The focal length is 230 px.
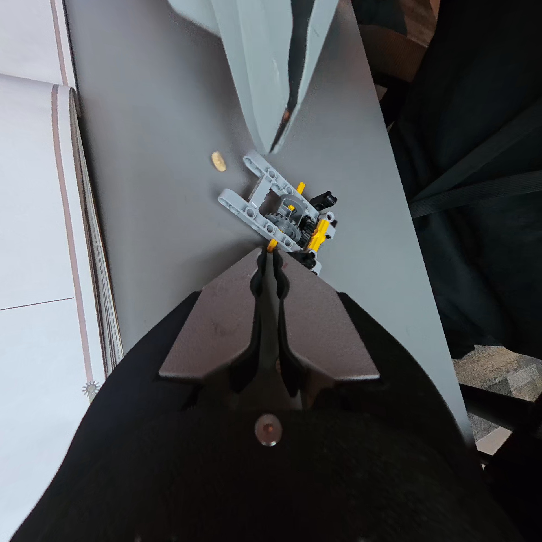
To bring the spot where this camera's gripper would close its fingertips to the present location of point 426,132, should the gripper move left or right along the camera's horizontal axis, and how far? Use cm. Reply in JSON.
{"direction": "right", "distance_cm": 15.7}

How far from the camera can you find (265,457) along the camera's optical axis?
0.05 m

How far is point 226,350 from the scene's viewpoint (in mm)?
71

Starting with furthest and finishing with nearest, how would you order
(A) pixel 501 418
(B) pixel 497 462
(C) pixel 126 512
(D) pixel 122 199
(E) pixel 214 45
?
(A) pixel 501 418
(B) pixel 497 462
(E) pixel 214 45
(D) pixel 122 199
(C) pixel 126 512

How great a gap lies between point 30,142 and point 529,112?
0.31 m

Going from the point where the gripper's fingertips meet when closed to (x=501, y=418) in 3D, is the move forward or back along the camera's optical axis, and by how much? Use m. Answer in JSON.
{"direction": "forward", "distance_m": 0.184}

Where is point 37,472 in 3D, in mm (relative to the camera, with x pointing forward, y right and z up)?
(90, -93, -80)

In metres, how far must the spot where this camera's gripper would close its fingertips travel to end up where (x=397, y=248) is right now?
0.14

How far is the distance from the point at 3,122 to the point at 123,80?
76 millimetres

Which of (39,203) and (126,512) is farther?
(39,203)

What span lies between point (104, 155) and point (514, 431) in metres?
0.45

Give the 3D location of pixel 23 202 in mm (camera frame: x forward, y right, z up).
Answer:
(102, -112, 31)

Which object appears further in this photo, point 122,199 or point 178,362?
point 122,199

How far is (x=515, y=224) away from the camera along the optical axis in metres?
0.18

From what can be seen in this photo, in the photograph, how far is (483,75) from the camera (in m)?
0.18

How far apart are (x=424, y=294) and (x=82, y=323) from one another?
0.26m

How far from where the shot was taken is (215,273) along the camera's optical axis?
0.14 m

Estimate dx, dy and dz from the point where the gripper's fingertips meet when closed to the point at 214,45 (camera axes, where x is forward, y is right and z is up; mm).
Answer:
(34, -46, 170)

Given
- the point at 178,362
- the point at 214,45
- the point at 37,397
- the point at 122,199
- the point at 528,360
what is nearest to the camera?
the point at 178,362

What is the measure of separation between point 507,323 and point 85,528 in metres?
0.34

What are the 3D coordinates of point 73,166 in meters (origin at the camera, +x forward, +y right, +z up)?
(0.108, -0.094, 0.050)

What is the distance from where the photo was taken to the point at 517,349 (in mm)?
250

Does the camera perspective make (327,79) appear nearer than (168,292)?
No

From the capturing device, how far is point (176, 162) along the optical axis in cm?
15.0

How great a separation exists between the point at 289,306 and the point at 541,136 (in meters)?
0.23

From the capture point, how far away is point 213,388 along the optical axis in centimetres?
6.3

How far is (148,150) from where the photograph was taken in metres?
0.14
